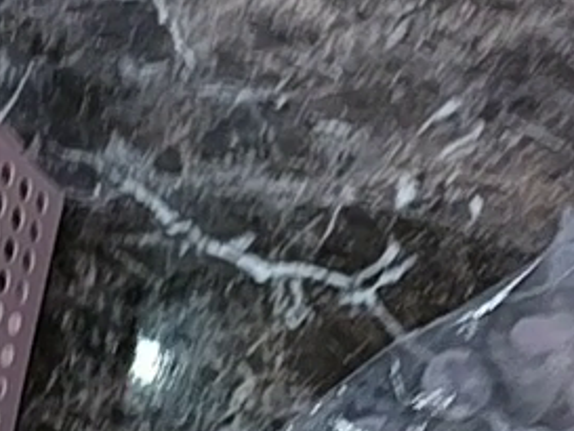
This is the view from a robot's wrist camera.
[request] From the camera's point of view, is pixel x=404, y=112 or pixel x=148, y=5 farther away?
Options: pixel x=148, y=5 | pixel x=404, y=112
[reply] pixel x=148, y=5
[request] In the actual world, pixel x=36, y=238 is how far from pixel x=404, y=112?
Options: 17.9 centimeters | 9.2 centimeters | 34.9 centimeters | 68.1 centimeters
[reply] 17.9 centimeters
[request] Let me know the depth of pixel x=537, y=240.
Options: 18.9 centimeters | 28.5 centimeters
[reply] 28.5 centimeters
[request] How far into the scene is pixel x=251, y=122, counting from the camera?
Options: 34.2 centimeters | 20.4 centimeters
[reply] 34.2 centimeters
